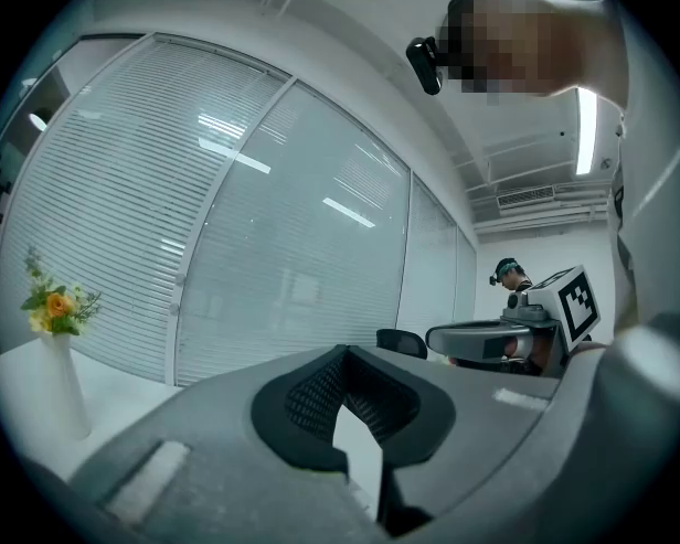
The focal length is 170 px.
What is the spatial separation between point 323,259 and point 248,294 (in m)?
0.336

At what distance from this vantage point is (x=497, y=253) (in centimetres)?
215.3

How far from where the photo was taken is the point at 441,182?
1.546 meters

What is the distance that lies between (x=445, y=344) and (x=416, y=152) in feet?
5.853

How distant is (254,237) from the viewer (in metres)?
0.566

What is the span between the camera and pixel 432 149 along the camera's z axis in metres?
1.520

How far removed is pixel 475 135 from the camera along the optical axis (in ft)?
4.310

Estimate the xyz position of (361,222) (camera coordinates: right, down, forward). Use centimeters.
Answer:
(11.3, -26.3, 85.1)

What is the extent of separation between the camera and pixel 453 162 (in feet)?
6.369

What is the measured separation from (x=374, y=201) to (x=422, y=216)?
22.36 inches

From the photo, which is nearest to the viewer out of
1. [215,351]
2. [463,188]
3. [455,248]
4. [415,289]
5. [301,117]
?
[215,351]

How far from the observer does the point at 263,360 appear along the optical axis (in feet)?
1.857

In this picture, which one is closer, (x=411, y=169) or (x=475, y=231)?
(x=411, y=169)

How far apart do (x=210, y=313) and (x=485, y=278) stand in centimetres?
326.5

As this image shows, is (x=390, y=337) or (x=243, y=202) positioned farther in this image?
(x=390, y=337)

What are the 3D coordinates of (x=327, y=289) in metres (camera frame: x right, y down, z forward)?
(-0.056, 0.078, 0.732)

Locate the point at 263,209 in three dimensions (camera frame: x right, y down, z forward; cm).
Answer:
(-29.4, -23.9, 58.1)

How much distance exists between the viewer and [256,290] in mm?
570

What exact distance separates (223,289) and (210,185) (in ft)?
1.219

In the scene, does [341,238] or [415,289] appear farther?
[415,289]

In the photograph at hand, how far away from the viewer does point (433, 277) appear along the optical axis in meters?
1.288

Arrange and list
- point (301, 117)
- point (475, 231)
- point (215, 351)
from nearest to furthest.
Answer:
point (215, 351) < point (301, 117) < point (475, 231)

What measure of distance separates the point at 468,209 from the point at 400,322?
8.096 ft
